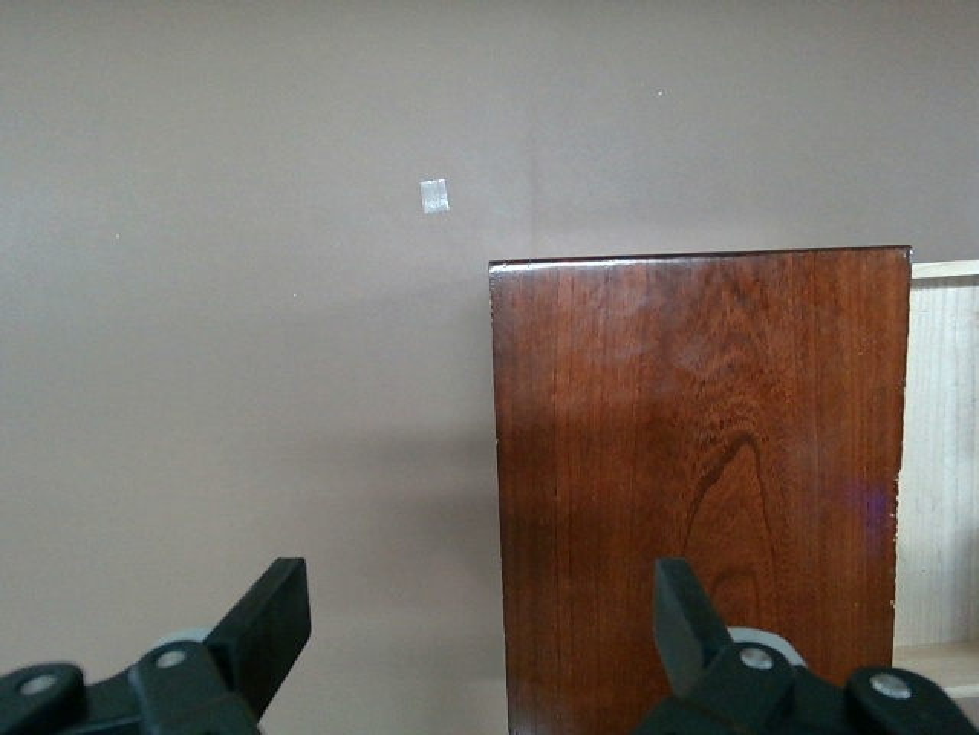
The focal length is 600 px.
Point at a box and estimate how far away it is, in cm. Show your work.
Position in the image: (695, 473)
Edges: (499, 500), (895, 485)
Apparent size = sqrt((895 - 499)^2 + (500 - 485)^2) = 396 px
True size: about 25.2 cm
Distance = focal length * true size / apparent size = 600 * 25.2 / 396 = 38.2 cm
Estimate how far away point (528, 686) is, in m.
0.400
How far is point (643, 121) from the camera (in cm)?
54.7
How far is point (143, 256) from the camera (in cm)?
57.6
